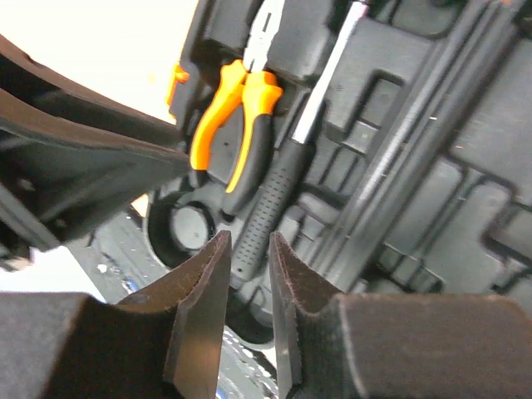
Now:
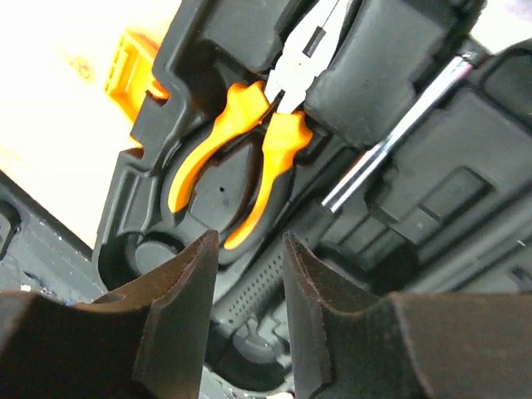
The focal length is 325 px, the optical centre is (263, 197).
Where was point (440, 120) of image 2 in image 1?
[349, 43]
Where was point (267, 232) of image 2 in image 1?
[257, 171]
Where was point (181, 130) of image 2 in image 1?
[196, 100]
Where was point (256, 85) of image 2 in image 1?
[237, 60]
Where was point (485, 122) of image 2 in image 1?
[378, 34]
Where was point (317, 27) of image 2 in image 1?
[269, 13]
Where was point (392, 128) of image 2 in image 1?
[322, 60]
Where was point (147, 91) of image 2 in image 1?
[177, 79]
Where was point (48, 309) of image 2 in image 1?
on the gripper
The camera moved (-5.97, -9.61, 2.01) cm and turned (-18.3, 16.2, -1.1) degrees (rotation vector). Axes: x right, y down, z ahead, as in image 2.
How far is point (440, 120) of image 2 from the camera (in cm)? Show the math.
Match in image 1: (349, 43)
Lens distortion: small
With the camera's turn undone = (349, 43) rotated by (18.3, -16.2, 1.1) degrees = (268, -101)
Disparity in y = -101 - 120 = -221 px
Pixels from centre = -101 - 197 = -298 px
Depth = (focal length * move down - pixels from centre * move ahead) / disparity = (325 * (-9.61) - (-298) * 2.01) / (-221) = (-3123.25 - (-598.98)) / (-221) = -2524.27 / (-221) = 11.4 cm
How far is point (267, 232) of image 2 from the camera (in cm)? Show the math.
Match in image 1: (257, 171)
Lens distortion: small
With the camera's turn undone = (257, 171) rotated by (18.3, -16.2, 1.1) degrees = (158, 54)
Disparity in y = 54 - 232 = -178 px
Pixels from centre = 54 - 197 = -143 px
Depth = (focal length * move down - pixels from centre * move ahead) / disparity = (325 * (-9.61) - (-143) * 2.01) / (-178) = (-3123.25 - (-287.43)) / (-178) = -2835.82 / (-178) = 15.9 cm
